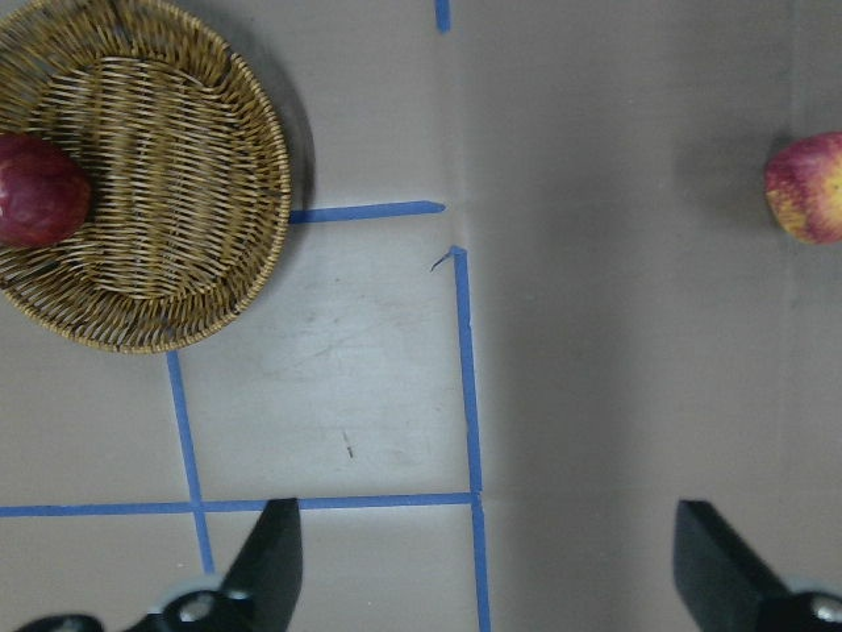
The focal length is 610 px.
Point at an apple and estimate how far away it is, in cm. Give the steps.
Location: (45, 190)
Edge pixels: (45, 141), (45, 245)
Apparent size = 245 − 141 = 104 px
Actual size ≈ 7.1 cm
Distance = focal length × actual size ÷ apparent size = 610 × 7.1 ÷ 104 = 41.6 cm
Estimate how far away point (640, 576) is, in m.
0.51
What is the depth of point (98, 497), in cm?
52.7
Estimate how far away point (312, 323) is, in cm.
48.1
